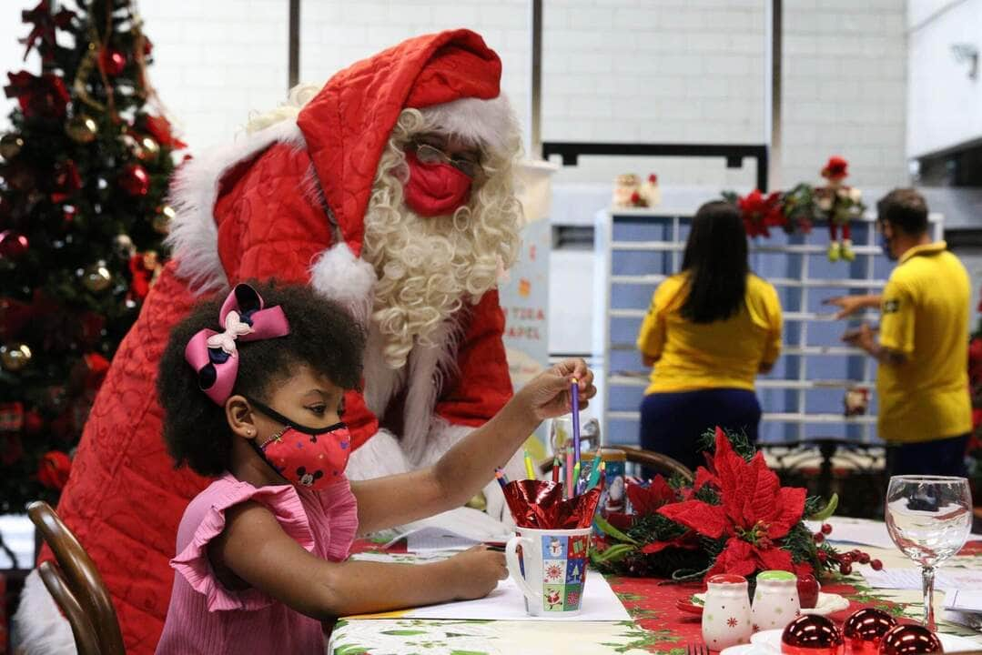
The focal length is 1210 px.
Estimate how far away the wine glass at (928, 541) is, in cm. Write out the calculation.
Opposite edges: (929, 475), (929, 629)
Actual size: about 16.1 cm
Size in the image = 629 - 475 = 154 px
Distance = focal length * actual size / size in the image = 1210 * 16.1 / 154 = 126.5 cm
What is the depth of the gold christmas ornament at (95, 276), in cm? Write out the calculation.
Opposite edges: (91, 265), (103, 291)
Actual size: about 9.5 cm
Size in the image = sqrt((103 - 91)^2 + (291 - 265)^2) = 29 px
Distance = focal length * actual size / size in the image = 1210 * 9.5 / 29 = 396.4 cm
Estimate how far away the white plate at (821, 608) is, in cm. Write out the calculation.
Opposite edges: (679, 603), (849, 603)
Actual size: about 18.8 cm
Size in the image = 849 - 679 = 170 px
Distance = focal length * actual size / size in the image = 1210 * 18.8 / 170 = 133.8 cm
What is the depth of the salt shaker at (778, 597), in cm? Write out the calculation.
Opposite edges: (775, 570), (775, 629)
Actual size: about 5.9 cm
Size in the image = 629 - 570 = 59 px
Distance = focal length * actual size / size in the image = 1210 * 5.9 / 59 = 121.0 cm
